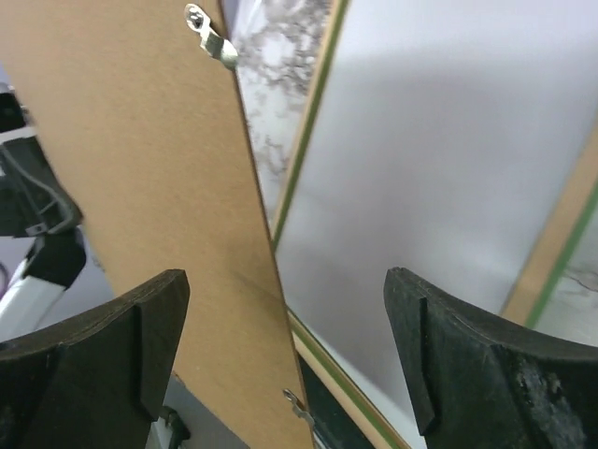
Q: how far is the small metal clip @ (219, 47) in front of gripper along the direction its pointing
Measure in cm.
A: 4 cm
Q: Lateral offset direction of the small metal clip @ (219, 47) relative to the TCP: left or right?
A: left
